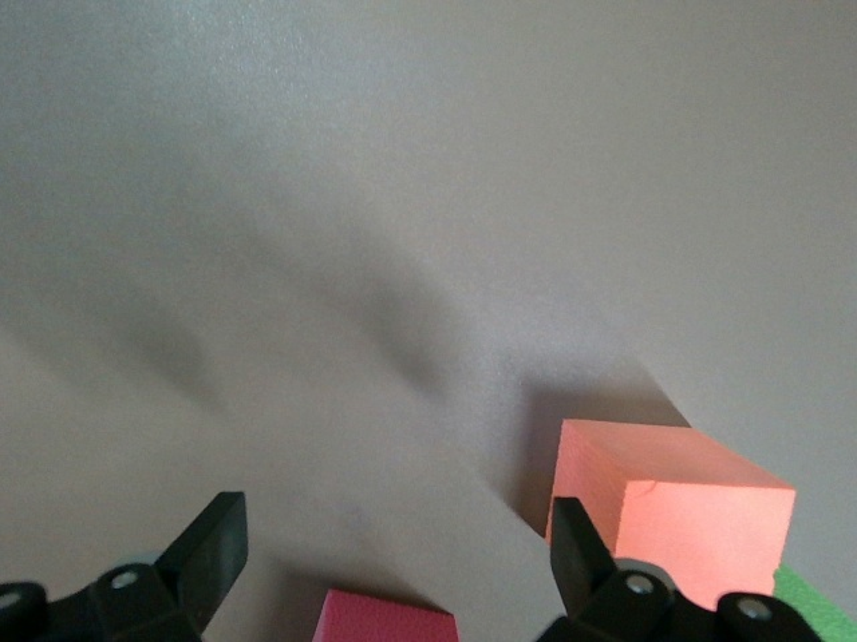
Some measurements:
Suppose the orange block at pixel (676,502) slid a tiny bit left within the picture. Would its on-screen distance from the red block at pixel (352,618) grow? no
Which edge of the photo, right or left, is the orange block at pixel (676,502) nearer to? right
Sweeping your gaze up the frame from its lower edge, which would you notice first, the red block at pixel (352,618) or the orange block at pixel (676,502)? the red block
